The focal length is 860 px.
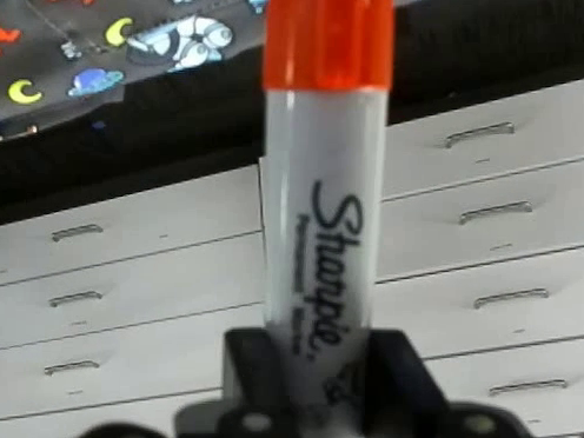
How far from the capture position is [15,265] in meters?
2.002

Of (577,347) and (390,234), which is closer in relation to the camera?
(577,347)

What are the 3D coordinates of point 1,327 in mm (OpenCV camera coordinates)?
(-675, 252, 1934)

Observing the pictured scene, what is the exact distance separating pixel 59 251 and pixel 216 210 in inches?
15.74

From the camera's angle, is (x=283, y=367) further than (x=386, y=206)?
No

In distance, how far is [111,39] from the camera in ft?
1.015

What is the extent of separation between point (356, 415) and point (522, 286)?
4.801 ft

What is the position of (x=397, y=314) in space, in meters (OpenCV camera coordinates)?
(0.189, 0.178, 1.621)

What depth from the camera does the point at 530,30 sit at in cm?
164.5

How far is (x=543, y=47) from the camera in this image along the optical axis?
5.572ft

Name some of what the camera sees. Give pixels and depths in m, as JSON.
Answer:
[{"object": "pen", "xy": [327, 173], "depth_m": 0.148}]

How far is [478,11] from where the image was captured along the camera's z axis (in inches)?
61.90

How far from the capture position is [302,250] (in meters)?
0.151

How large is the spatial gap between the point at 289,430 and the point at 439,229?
5.134 ft

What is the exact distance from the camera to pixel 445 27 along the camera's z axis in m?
1.603

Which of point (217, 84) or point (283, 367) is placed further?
point (217, 84)

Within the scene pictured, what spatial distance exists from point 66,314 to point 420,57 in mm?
921

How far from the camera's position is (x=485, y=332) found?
155.3 cm
